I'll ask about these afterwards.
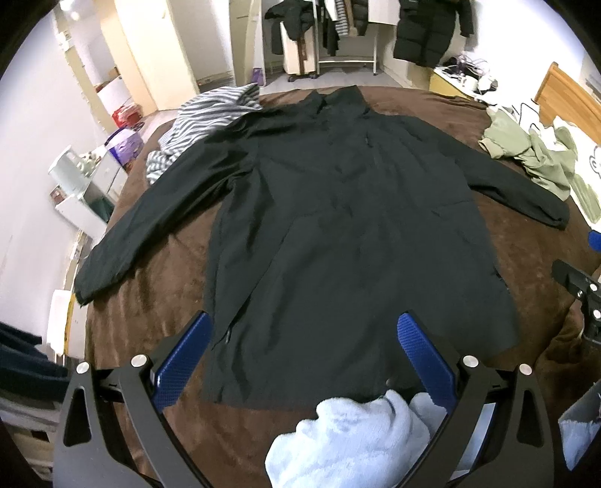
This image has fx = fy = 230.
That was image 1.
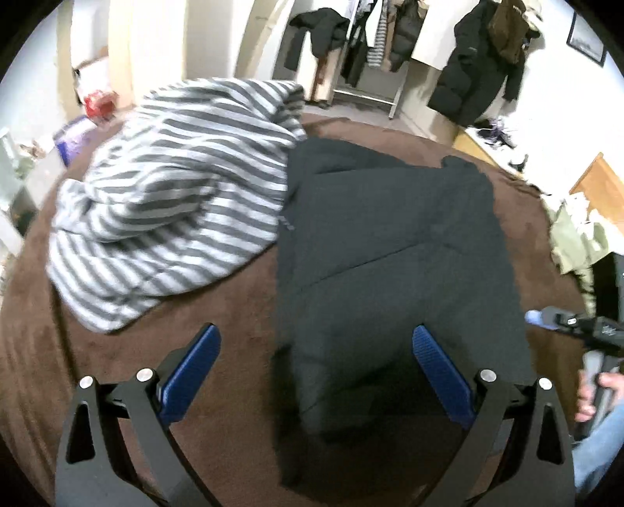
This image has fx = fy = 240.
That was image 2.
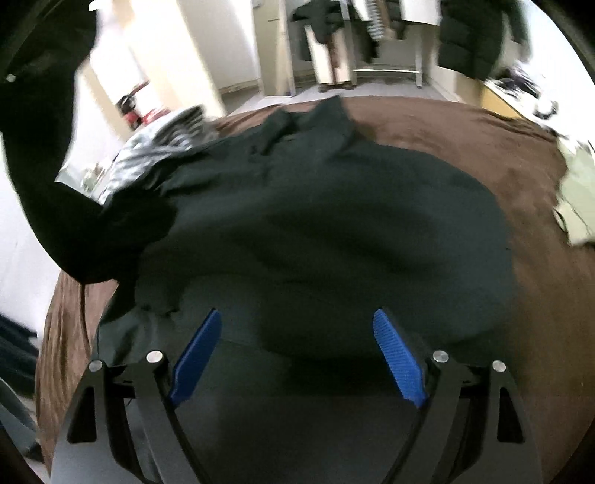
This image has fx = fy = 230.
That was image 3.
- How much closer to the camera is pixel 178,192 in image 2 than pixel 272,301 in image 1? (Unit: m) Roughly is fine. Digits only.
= 0.16
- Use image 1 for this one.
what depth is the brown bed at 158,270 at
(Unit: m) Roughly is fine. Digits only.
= 0.41
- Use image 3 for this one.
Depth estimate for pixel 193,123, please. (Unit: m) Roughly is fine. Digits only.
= 0.41
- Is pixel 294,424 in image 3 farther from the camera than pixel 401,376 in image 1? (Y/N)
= N
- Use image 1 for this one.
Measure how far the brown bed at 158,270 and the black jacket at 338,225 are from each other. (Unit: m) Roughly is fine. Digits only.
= 0.37
